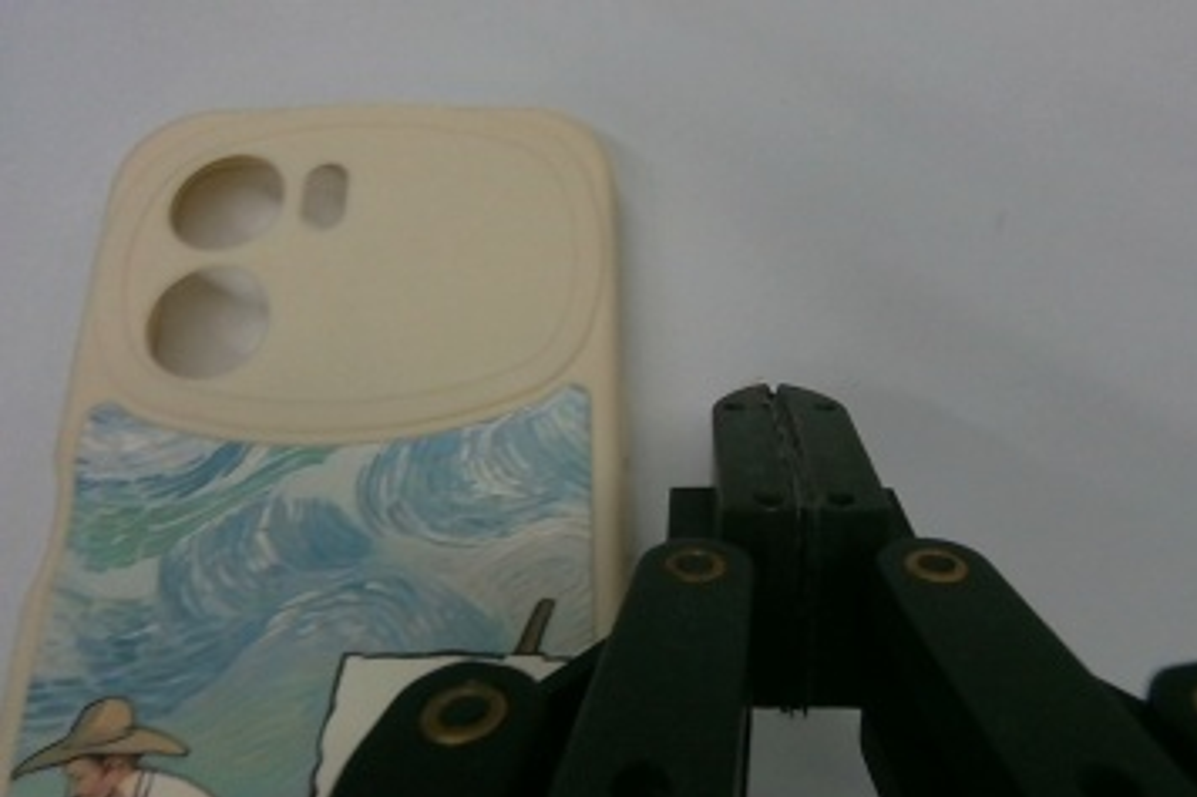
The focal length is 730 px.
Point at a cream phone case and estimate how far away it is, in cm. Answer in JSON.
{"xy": [317, 418], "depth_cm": 10.8}
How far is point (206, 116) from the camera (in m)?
0.124
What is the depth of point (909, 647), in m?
0.064
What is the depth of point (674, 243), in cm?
13.2
